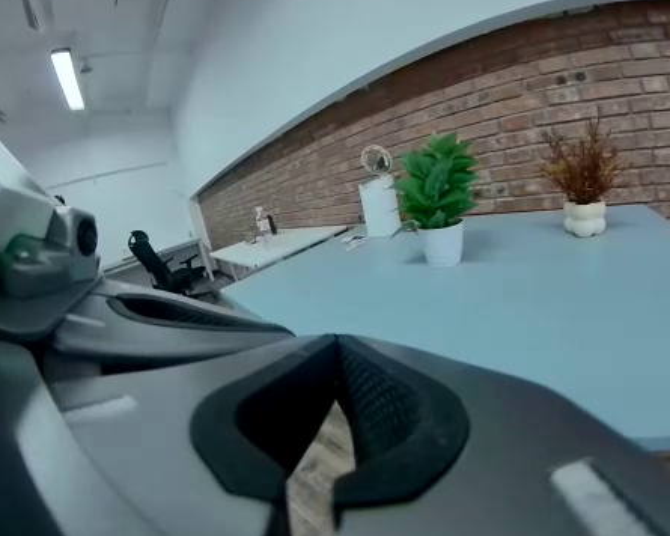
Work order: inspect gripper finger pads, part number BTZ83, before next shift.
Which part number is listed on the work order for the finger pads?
The part number listed is BTZ83.
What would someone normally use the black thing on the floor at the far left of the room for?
Sitting at a desk
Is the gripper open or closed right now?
Closed, tips touching
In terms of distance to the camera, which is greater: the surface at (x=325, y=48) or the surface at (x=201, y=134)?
The surface at (x=201, y=134).
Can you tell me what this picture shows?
A robot gripper is in front of a pale blue table with a leafy green plant and a reddish-brown plant in white pots, with a brick wall, another desk and a black office chair behind.
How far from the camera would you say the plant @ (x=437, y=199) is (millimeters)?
Roughly 409 mm.
